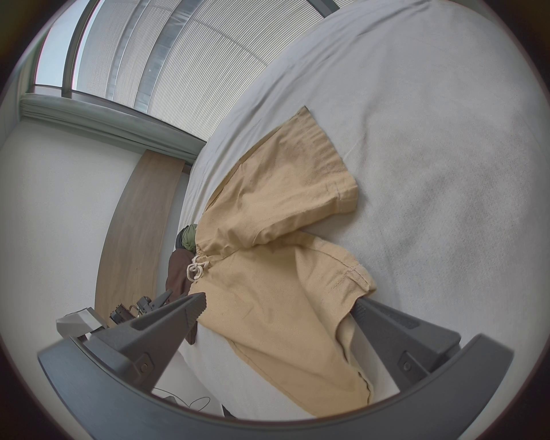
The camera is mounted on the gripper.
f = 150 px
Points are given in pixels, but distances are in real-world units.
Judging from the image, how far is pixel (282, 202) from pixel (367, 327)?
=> Roughly 141 millimetres.
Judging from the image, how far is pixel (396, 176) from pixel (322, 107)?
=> Roughly 179 millimetres.
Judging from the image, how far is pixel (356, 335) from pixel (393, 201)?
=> Roughly 126 millimetres.
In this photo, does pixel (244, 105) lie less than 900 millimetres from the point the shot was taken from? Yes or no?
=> Yes.
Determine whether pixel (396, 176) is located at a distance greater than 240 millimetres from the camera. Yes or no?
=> No.
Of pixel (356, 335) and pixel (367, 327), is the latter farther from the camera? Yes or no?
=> No.
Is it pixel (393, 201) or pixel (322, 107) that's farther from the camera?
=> pixel (322, 107)
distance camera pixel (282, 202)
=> Approximately 170 millimetres.
